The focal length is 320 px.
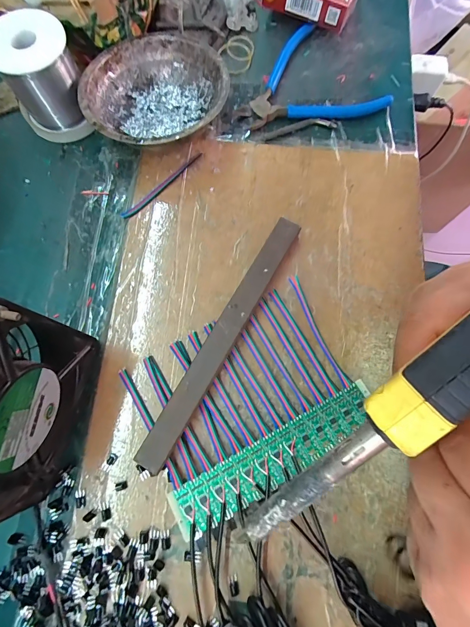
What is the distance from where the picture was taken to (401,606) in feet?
0.691

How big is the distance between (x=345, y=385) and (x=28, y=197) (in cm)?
32.5

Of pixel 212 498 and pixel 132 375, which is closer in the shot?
pixel 212 498

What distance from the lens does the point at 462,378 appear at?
121mm

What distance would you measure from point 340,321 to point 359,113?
0.691 feet

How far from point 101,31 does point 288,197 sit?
0.736ft

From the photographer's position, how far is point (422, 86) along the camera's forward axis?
41.5 cm

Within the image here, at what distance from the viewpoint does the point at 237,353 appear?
0.844 feet

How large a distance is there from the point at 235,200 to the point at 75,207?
14.8 cm

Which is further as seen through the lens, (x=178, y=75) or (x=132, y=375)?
(x=178, y=75)

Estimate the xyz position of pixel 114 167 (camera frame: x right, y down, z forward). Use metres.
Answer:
(-0.115, -0.139, 0.308)

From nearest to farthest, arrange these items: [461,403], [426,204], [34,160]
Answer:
[461,403]
[34,160]
[426,204]

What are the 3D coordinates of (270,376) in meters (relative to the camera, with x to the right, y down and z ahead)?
(0.027, 0.049, 0.253)

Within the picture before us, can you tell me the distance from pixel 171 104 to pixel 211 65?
2.03 inches

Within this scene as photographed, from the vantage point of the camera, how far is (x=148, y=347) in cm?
25.9

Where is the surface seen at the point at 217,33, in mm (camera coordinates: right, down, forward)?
(-18, -286, 330)

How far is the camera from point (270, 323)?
264 millimetres

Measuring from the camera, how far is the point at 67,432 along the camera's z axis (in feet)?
0.805

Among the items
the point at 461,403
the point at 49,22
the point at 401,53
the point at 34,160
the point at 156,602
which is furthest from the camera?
the point at 401,53

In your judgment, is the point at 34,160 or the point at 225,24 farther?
the point at 225,24

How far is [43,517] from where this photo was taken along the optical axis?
0.233 m

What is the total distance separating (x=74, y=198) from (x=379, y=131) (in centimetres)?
29.8

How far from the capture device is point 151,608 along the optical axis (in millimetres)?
213
